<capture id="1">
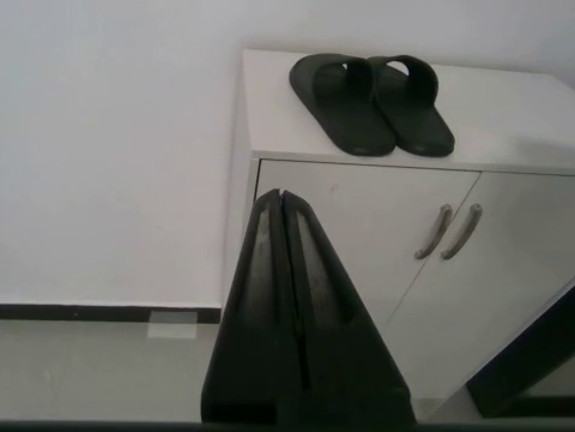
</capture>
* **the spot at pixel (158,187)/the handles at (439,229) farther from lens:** the spot at pixel (158,187)
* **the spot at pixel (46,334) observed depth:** 1.01 metres
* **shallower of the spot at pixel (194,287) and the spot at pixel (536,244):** the spot at pixel (536,244)
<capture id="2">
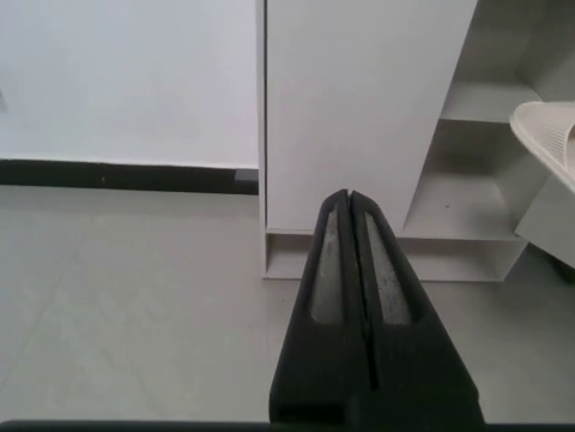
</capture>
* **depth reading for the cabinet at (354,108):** 0.57 metres
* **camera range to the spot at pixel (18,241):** 0.88 metres
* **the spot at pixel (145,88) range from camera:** 0.85 metres
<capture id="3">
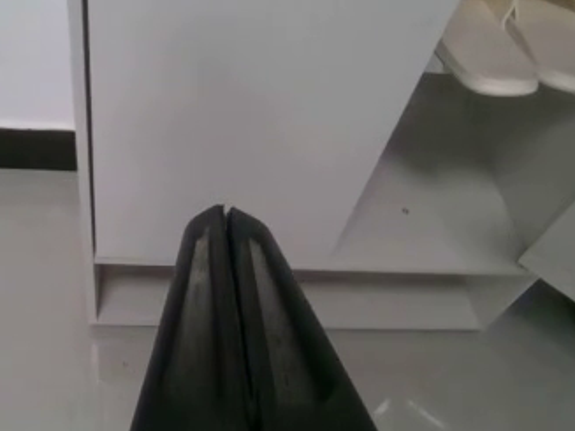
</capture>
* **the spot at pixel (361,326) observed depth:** 0.80 metres
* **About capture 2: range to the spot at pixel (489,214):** 0.80 metres
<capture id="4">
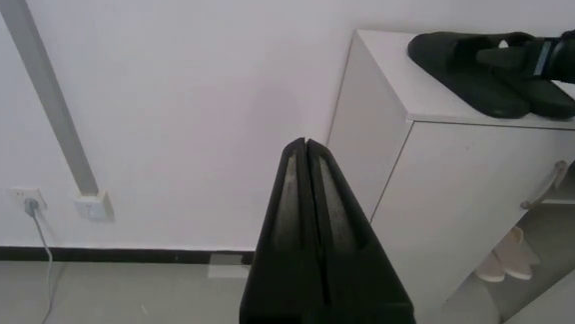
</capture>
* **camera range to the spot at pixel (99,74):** 0.65 metres
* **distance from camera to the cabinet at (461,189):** 0.51 metres
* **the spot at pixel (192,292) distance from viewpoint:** 1.01 metres
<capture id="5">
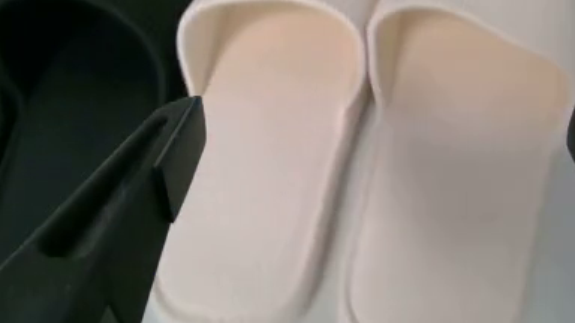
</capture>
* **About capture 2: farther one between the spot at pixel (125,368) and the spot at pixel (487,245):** the spot at pixel (487,245)
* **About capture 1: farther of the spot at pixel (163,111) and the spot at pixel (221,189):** the spot at pixel (221,189)
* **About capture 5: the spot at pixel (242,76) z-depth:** 0.28 metres
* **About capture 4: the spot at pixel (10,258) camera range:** 0.97 metres
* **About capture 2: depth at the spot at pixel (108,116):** 0.89 metres
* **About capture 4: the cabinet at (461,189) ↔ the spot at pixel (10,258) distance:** 1.24 metres
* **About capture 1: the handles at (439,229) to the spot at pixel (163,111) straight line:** 0.51 metres
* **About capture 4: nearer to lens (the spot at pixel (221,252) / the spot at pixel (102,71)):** the spot at pixel (102,71)
